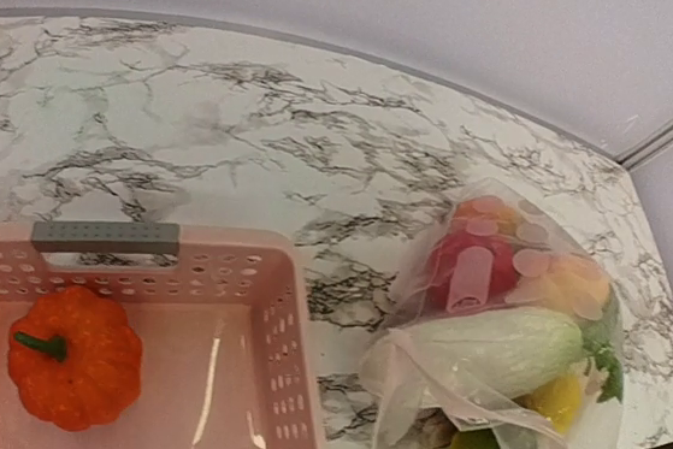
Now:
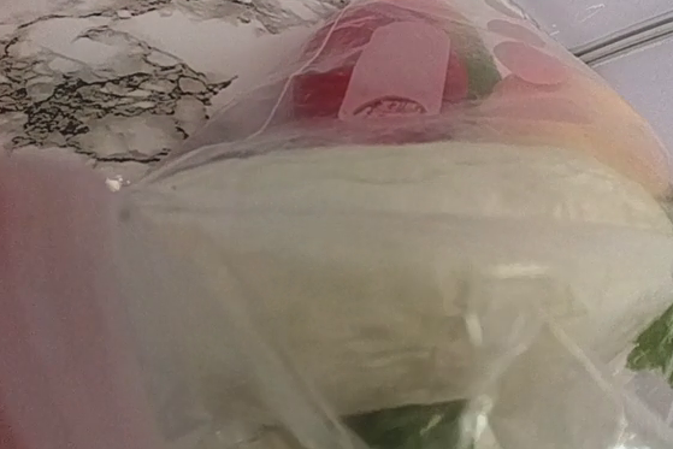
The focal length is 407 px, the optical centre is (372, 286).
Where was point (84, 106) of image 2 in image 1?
[329, 298]
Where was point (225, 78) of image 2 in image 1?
[393, 274]
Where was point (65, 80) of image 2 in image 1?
[315, 284]
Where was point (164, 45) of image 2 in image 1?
[358, 258]
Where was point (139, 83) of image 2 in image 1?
[352, 283]
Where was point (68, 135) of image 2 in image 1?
[324, 314]
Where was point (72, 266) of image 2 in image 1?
[337, 377]
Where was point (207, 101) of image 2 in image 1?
[387, 289]
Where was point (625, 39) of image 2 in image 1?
[662, 136]
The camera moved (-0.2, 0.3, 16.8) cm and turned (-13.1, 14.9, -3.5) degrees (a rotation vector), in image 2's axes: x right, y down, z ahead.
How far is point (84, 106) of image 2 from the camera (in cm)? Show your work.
Match in image 1: (329, 298)
Lens distortion: too large to triangulate
Depth ≈ 11.4 cm
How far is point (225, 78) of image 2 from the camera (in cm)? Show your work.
Match in image 1: (393, 274)
Lens distortion: too large to triangulate
Depth ≈ 15.5 cm
